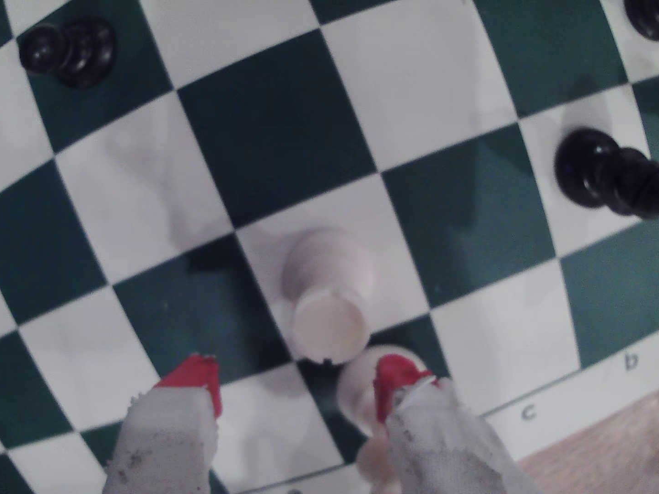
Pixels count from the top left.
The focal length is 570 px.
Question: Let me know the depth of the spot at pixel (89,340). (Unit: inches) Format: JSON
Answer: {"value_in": 5.4}

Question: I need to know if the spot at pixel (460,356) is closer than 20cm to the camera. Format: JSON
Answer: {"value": true}

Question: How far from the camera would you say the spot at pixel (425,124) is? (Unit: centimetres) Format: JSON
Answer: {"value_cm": 12.4}

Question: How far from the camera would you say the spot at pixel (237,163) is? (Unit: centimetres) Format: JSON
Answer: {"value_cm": 12.6}

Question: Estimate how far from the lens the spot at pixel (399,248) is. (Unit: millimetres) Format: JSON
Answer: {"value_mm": 132}

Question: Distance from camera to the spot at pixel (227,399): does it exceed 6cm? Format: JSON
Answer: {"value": true}

